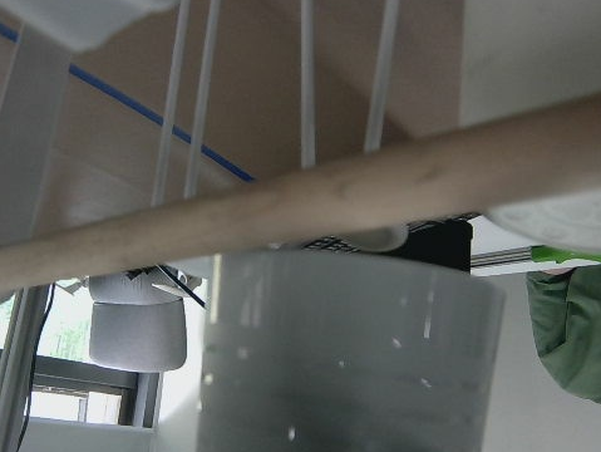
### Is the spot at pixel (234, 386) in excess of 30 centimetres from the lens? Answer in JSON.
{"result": false}

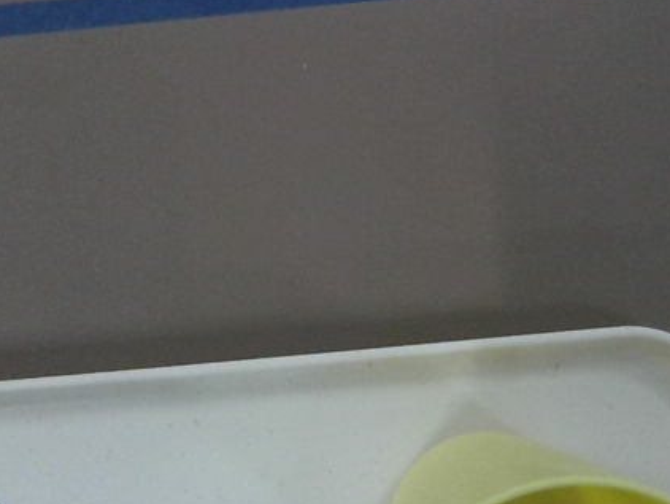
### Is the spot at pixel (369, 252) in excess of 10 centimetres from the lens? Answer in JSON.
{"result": true}

